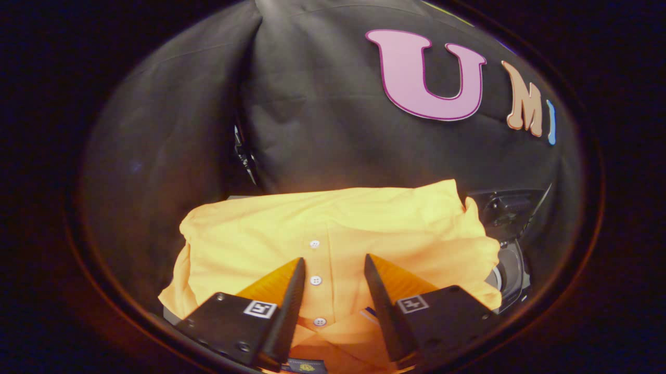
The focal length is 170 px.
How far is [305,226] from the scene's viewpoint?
0.596ft

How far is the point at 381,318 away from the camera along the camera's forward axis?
0.074m

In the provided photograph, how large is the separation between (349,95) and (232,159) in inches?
12.29

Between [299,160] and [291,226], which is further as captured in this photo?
[299,160]

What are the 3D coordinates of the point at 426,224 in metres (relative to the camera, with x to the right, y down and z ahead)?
(0.101, 0.039, 0.169)

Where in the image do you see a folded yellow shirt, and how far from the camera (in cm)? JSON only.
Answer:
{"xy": [337, 223], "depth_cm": 18.4}

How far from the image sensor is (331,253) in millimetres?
148

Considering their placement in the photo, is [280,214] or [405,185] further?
[405,185]

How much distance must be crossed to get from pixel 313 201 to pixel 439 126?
0.370 m

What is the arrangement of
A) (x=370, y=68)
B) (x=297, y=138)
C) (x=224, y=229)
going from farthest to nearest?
(x=297, y=138) > (x=370, y=68) > (x=224, y=229)

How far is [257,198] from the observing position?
9.12 inches

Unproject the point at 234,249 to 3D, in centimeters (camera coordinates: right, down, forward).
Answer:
(-11.2, 6.9, 15.4)

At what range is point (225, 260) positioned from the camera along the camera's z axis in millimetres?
141

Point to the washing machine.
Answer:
[513, 244]

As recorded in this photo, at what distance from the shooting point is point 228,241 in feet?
0.532

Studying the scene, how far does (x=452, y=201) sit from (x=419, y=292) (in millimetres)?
161

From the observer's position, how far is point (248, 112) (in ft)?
1.047

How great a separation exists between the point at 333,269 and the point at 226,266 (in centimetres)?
11.2

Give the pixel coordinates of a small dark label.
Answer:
(307, 366)

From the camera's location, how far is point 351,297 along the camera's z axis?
109 mm
